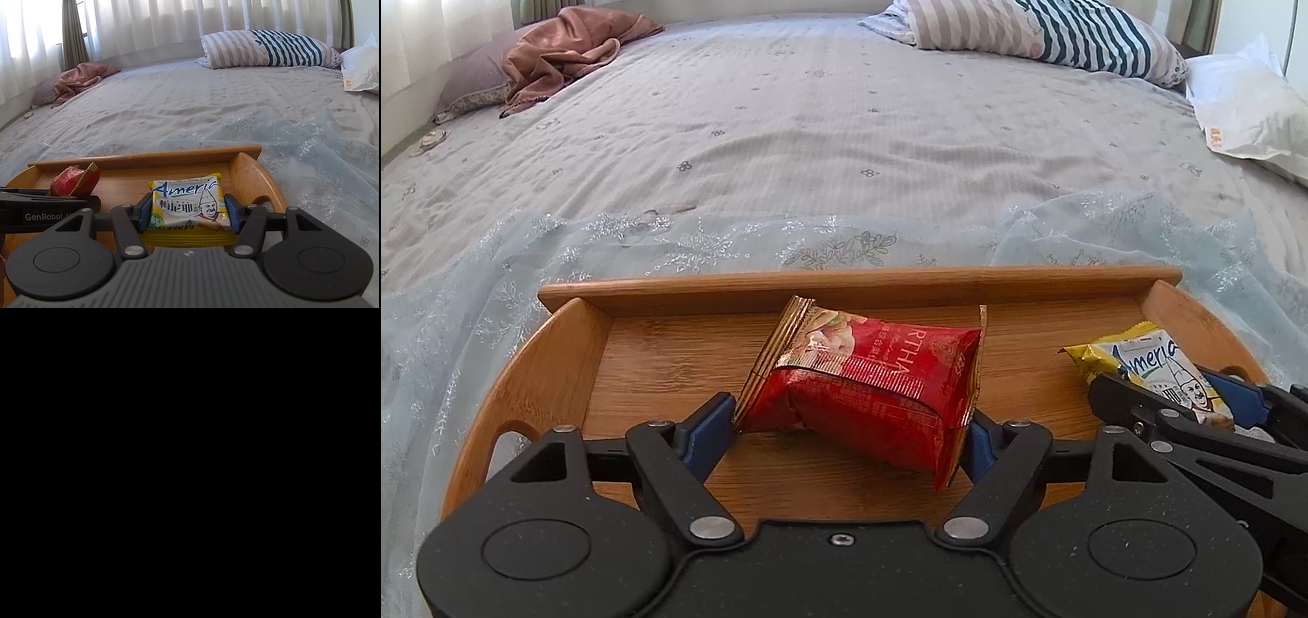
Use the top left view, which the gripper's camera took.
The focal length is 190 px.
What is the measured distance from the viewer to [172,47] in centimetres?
128.2

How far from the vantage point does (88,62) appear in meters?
1.234

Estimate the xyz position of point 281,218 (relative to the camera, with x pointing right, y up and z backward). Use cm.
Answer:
(4.5, -3.2, -8.1)

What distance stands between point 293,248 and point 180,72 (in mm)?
890

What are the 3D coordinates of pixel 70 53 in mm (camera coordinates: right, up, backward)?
(-957, 802, -1119)

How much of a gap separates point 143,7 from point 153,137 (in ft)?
4.550

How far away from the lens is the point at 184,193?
0.140 meters

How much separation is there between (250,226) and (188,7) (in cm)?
151.2

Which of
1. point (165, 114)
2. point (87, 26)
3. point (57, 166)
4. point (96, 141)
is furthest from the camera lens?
point (87, 26)

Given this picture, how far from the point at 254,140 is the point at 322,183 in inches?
4.36

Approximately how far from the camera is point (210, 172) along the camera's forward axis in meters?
0.211

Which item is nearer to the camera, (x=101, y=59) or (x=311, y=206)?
(x=311, y=206)

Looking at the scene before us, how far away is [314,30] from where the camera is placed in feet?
3.284

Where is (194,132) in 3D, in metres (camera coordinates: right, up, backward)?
(0.008, 0.034, -0.292)

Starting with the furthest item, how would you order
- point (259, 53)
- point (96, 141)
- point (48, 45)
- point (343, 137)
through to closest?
1. point (48, 45)
2. point (259, 53)
3. point (96, 141)
4. point (343, 137)

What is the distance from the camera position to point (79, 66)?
3.511 ft

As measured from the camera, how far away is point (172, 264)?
0.050m

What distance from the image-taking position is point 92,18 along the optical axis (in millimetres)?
1113

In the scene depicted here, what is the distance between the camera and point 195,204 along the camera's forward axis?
0.430 feet

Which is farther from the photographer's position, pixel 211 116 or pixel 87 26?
pixel 87 26

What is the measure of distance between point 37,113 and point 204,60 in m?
0.989

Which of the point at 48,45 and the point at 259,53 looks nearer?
the point at 259,53

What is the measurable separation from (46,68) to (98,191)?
1353 mm
